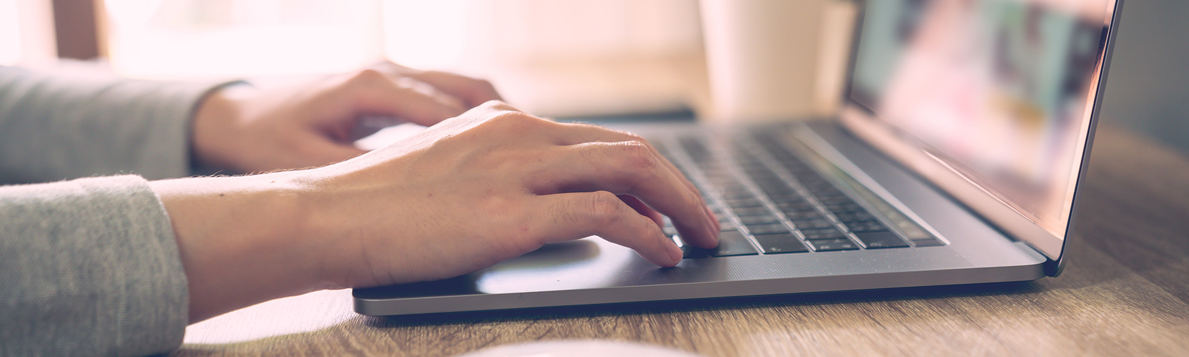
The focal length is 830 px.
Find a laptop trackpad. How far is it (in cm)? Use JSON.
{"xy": [560, 268], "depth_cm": 26.5}
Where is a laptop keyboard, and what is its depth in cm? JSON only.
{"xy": [777, 202], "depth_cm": 34.9}
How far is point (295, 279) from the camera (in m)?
0.25
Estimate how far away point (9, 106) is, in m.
0.39
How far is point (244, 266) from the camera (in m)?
0.24
